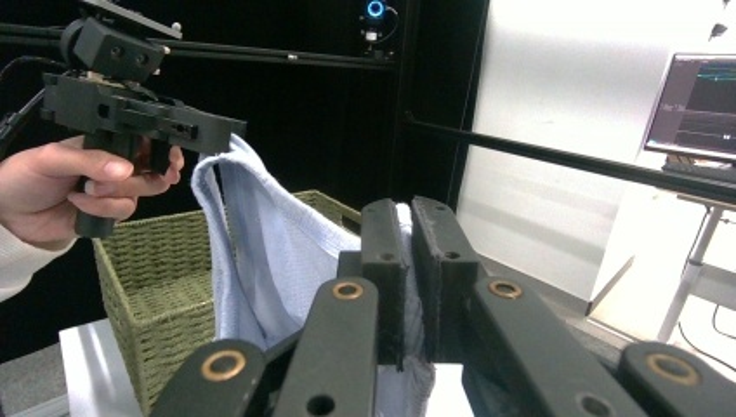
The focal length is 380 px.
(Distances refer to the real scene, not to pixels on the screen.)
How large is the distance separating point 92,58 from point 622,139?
1732 mm

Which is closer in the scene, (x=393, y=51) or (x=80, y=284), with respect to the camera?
(x=80, y=284)

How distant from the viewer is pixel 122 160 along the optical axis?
0.23 meters

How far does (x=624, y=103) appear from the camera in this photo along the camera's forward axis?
1462 millimetres

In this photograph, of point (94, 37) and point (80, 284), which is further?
point (80, 284)

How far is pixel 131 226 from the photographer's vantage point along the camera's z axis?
1.832 ft

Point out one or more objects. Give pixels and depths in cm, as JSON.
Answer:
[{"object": "cloth", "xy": [261, 261], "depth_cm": 15.8}]

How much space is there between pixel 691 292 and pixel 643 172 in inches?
32.28

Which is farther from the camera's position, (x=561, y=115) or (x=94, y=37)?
(x=561, y=115)

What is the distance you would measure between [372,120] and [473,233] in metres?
0.90

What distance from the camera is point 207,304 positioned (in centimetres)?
39.3

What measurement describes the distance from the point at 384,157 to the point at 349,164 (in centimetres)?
18.0

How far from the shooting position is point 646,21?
1.37m

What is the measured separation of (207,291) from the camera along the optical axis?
60.9cm

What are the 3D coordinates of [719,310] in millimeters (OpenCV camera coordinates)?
(1747, 509, 1861)

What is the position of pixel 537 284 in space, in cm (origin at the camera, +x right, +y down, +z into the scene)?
(83.9, 37.8, 185.8)

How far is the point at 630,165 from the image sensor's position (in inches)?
40.71

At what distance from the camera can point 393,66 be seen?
1515 millimetres
